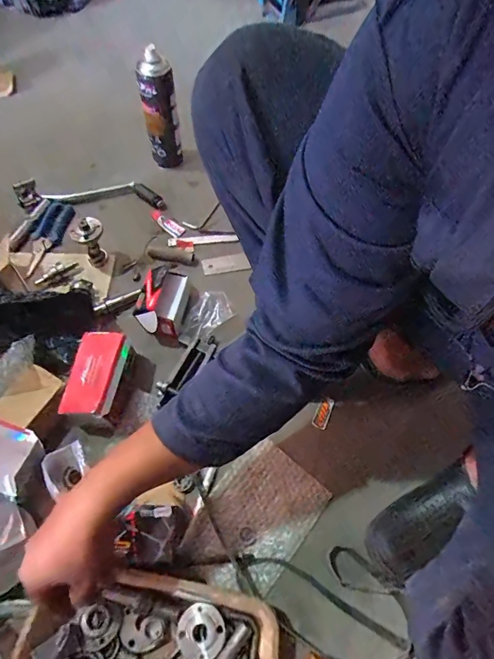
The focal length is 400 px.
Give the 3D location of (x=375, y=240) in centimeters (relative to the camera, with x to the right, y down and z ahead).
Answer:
(8.9, -6.1, 27.2)

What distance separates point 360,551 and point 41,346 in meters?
0.543

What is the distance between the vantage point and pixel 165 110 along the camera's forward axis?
0.783 meters

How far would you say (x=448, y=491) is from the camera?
1.655 ft

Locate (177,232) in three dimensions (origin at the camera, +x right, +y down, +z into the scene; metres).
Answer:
(-0.136, -0.191, 0.777)

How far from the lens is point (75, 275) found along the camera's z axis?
0.716 metres

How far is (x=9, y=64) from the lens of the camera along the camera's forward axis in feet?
2.849

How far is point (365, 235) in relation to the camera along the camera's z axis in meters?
0.272

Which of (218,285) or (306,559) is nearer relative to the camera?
(306,559)

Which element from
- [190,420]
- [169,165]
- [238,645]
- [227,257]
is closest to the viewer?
[190,420]

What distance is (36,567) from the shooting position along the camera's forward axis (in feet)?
1.163

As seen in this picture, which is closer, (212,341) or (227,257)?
(212,341)

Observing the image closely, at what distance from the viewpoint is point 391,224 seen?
0.263 m

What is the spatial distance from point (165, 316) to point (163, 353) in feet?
0.232

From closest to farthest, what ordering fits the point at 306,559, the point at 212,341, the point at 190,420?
the point at 190,420
the point at 306,559
the point at 212,341

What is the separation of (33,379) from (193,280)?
30.8 cm

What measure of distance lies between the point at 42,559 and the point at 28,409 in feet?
0.797

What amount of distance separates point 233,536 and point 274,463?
10.8cm

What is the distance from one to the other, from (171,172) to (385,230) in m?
0.704

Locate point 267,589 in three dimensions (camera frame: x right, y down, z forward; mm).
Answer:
(25, 324, 493)

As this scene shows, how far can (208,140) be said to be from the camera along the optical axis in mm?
388

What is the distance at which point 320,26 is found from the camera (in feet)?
4.053

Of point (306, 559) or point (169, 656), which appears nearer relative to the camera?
point (169, 656)
